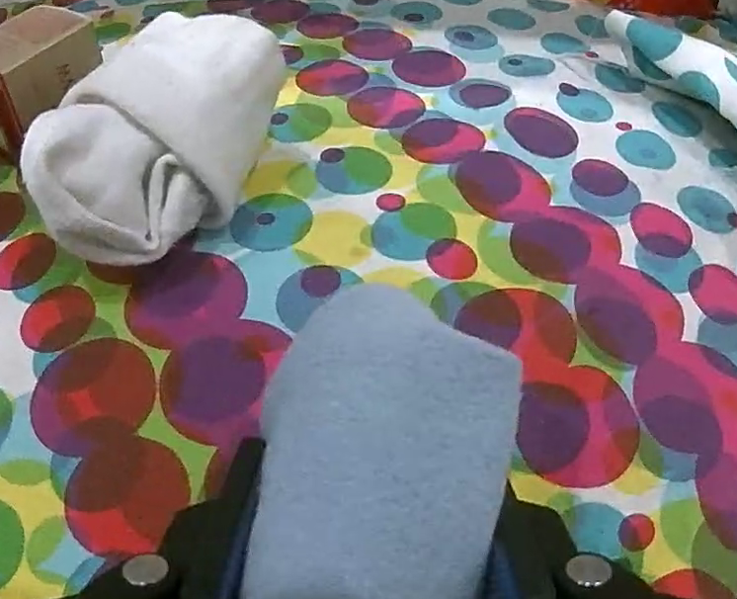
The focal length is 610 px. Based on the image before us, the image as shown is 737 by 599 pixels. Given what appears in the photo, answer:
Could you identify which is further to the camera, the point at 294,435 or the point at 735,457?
the point at 735,457

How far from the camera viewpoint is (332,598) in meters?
0.08

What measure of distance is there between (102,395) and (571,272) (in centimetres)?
13.0

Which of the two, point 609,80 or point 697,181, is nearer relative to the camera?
point 697,181

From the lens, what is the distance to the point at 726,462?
127 mm

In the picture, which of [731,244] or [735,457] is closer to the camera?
[735,457]

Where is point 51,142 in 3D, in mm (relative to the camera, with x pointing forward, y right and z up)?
(132, -79, 39)

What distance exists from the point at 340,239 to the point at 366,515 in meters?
0.10

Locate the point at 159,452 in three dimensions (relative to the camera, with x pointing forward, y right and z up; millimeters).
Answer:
(130, -48, -35)

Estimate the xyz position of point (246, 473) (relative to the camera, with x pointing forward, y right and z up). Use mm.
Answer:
(98, -20, -29)

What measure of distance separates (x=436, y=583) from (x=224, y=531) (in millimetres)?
33

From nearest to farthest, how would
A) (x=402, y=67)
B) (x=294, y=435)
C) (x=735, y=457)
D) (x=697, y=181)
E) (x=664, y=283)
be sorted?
(x=294, y=435) → (x=735, y=457) → (x=664, y=283) → (x=697, y=181) → (x=402, y=67)

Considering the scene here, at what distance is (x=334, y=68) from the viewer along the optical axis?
234 millimetres

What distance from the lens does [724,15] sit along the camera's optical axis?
0.28 metres

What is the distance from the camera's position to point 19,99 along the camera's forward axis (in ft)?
0.56

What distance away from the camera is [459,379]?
0.10m

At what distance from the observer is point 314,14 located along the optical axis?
0.27 m

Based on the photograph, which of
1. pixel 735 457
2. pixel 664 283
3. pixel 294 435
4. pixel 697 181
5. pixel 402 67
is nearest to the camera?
pixel 294 435

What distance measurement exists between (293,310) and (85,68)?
0.394 feet

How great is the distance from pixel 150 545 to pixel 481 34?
0.24m

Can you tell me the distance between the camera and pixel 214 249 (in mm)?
171

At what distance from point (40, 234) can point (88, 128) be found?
2.18 inches

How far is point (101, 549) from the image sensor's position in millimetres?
115
